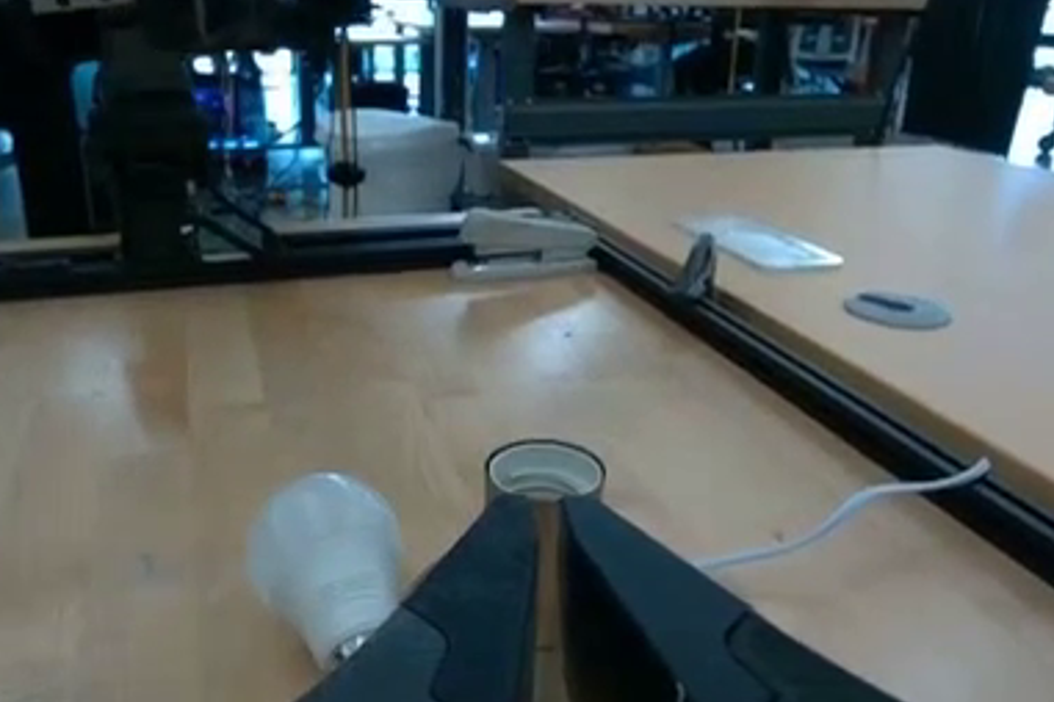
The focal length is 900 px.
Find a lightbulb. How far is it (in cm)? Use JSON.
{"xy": [325, 540], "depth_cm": 32.2}
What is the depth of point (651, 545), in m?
0.09
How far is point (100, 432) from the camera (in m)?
0.49
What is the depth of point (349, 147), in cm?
146.8
